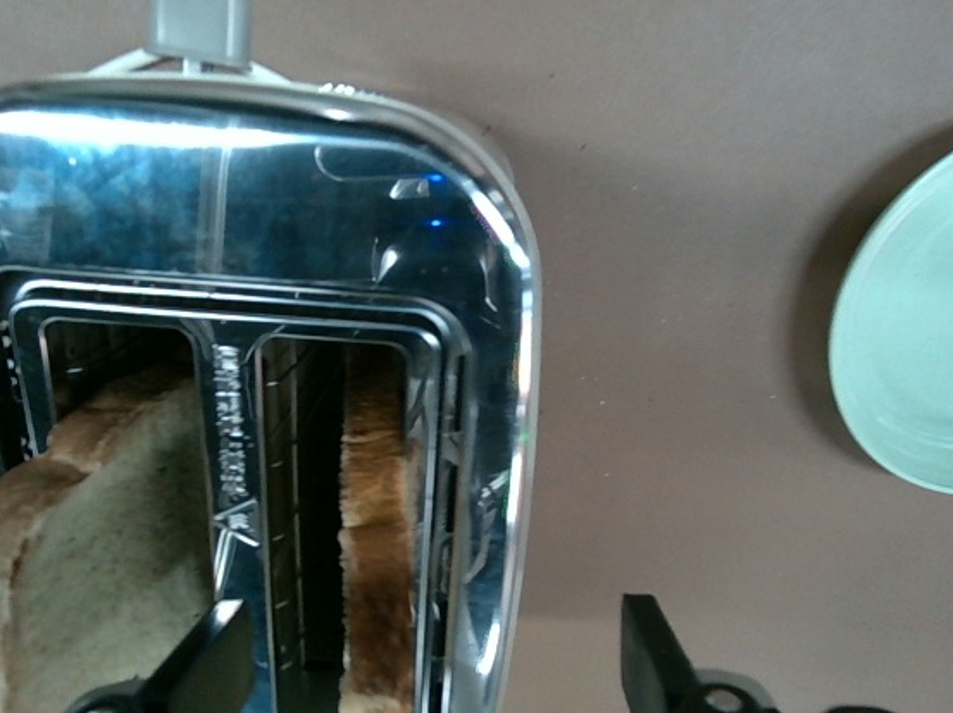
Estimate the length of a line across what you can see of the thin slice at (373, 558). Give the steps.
Physical size: about 1.7 cm
Opposite edges: (339, 558), (413, 560)
Size in the image = sqrt((413 - 339)^2 + (560 - 558)^2) = 74 px
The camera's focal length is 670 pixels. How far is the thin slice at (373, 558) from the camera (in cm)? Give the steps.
Distance = focal length * physical size / size in the image = 670 * 1.7 / 74 = 15.4 cm
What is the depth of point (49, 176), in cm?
14.3
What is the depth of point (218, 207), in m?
0.144
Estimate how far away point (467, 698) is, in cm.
20.0
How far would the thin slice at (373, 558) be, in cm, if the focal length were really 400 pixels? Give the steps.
Distance = focal length * physical size / size in the image = 400 * 1.7 / 74 = 9.2 cm
